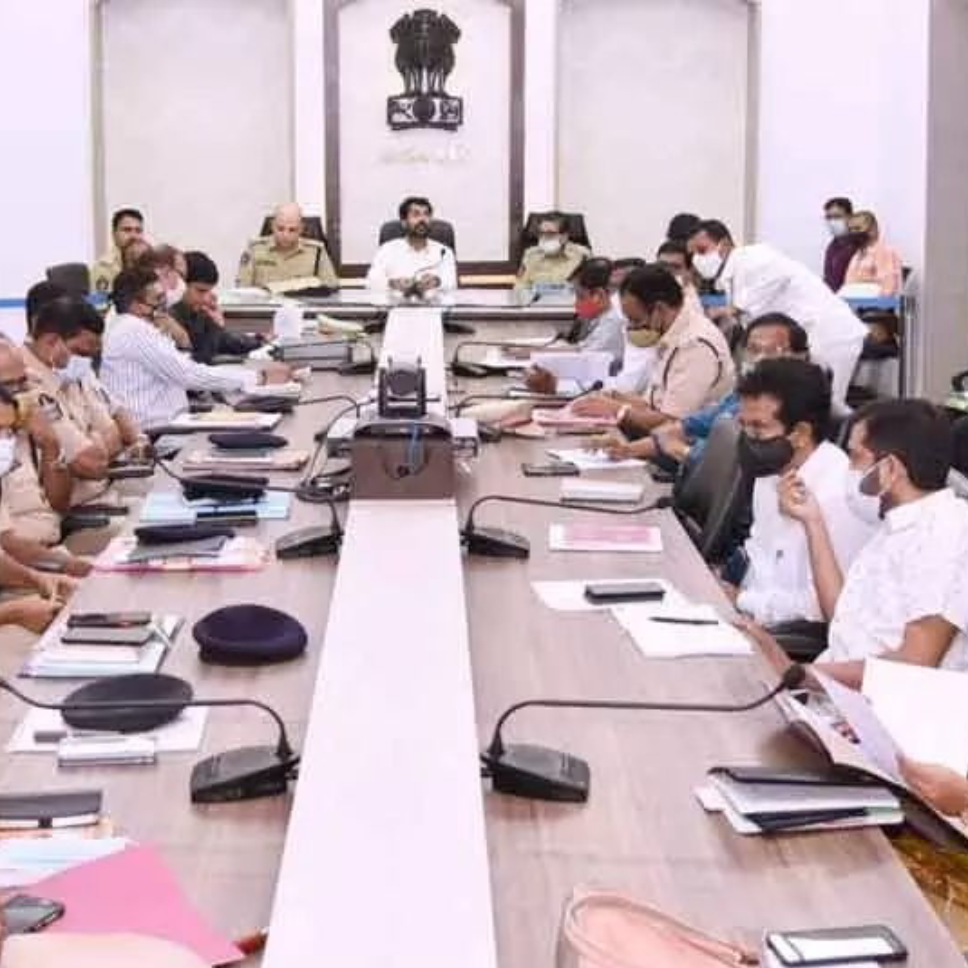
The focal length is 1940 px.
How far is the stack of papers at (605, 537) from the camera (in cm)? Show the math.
Edges: (547, 536), (662, 539)
True size across the view ≈ 26.3 cm
Size in the image = √((662 - 547)² + (539 - 536)²) = 115 px
Distance = focal length × true size / size in the image = 1940 × 26.3 / 115 = 443.7 cm
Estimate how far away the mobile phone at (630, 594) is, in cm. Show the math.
Edges: (583, 594), (666, 590)
True size across the view ≈ 16.3 cm
Size in the image = √((666 - 583)² + (594 - 590)²) = 83 px
Distance = focal length × true size / size in the image = 1940 × 16.3 / 83 = 381.0 cm
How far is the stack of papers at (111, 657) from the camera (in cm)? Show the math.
Edges: (32, 648), (172, 643)
True size across the view ≈ 24.0 cm
Size in the image = √((172 - 32)² + (648 - 643)²) = 140 px
Distance = focal length × true size / size in the image = 1940 × 24.0 / 140 = 332.6 cm
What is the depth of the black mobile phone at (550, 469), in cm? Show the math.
Edges: (520, 468), (578, 468)
True size across the view ≈ 16.9 cm
Size in the image = 578 - 520 = 58 px
Distance = focal length × true size / size in the image = 1940 × 16.9 / 58 = 565.3 cm
